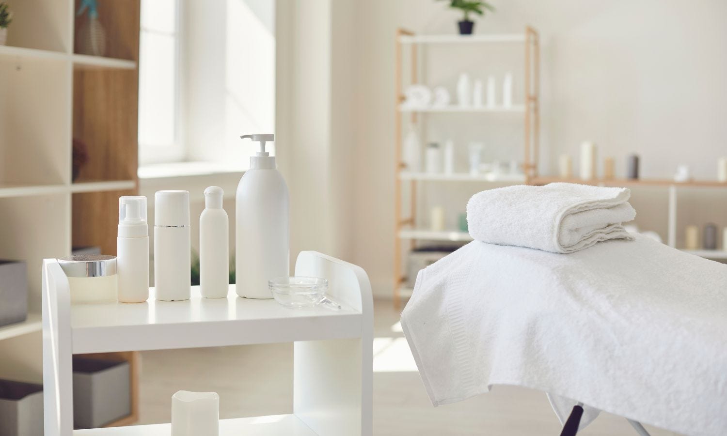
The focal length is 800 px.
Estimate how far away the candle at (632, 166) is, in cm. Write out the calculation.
Endpoints: (633, 153), (632, 180)
True size ~ 13.5 cm
Size in pixels = sqrt((633 - 632)**2 + (180 - 153)**2) = 27 px
Depth = focal length * true size / size in pixels = 800 * 13.5 / 27 = 400.0 cm
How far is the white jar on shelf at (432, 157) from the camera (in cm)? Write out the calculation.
Endpoints: (433, 141), (433, 173)
True size ~ 17.4 cm
Size in pixels = 173 - 141 = 32 px
Depth = focal length * true size / size in pixels = 800 * 17.4 / 32 = 435.0 cm
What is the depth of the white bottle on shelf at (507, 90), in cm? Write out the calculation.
Endpoints: (507, 72), (507, 108)
True size ~ 18.6 cm
Size in pixels = 108 - 72 = 36 px
Depth = focal length * true size / size in pixels = 800 * 18.6 / 36 = 413.3 cm
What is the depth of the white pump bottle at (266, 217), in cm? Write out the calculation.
Endpoints: (263, 134), (262, 299)
True size ~ 29.0 cm
Size in pixels = sqrt((263 - 262)**2 + (299 - 134)**2) = 165 px
Depth = focal length * true size / size in pixels = 800 * 29.0 / 165 = 140.6 cm
